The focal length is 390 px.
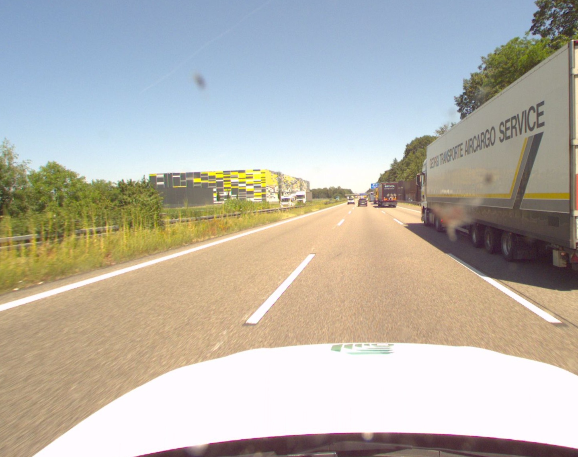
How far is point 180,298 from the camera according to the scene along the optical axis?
6658mm

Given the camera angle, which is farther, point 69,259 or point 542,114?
point 69,259

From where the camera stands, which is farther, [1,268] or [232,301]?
[1,268]

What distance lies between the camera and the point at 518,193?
7.45m

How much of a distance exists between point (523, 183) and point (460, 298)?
335 cm

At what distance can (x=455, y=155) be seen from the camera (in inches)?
496

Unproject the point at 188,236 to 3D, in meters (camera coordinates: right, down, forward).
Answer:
(-3.56, 0.24, 15.61)

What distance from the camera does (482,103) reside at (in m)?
9.37

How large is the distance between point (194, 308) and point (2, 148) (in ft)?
153

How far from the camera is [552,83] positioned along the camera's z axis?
19.0 feet

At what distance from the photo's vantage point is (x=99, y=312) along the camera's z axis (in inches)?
237

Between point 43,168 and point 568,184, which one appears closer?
point 568,184

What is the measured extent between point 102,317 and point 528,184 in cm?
743

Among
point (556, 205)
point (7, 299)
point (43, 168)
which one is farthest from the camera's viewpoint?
point (43, 168)

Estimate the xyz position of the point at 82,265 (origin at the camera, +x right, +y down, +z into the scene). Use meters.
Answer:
(-4.61, 0.80, 10.11)

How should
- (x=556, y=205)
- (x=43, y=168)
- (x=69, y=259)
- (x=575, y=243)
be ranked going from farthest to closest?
1. (x=43, y=168)
2. (x=69, y=259)
3. (x=556, y=205)
4. (x=575, y=243)

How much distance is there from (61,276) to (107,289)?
7.45ft

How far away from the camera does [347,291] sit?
6.23m

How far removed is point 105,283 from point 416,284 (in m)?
5.81

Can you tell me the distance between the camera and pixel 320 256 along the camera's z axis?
10246mm

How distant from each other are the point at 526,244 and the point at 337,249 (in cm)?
528

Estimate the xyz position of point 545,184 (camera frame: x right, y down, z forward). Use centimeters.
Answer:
(458, -74, 621)

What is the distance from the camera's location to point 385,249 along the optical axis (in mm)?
11074
